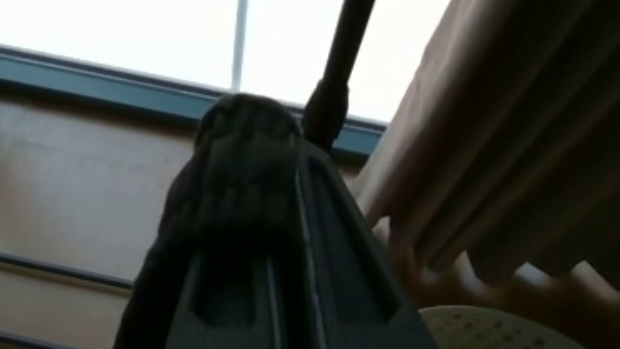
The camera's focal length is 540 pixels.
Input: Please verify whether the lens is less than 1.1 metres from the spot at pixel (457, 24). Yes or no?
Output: Yes
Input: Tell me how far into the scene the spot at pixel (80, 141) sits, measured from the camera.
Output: Maybe 130.0 centimetres.
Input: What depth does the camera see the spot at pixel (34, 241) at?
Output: 114.7 centimetres from the camera.
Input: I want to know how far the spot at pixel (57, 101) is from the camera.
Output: 134.2 centimetres, roughly.
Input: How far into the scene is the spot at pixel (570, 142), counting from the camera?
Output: 89.6 centimetres or so.
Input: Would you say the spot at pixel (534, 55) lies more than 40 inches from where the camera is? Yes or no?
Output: No
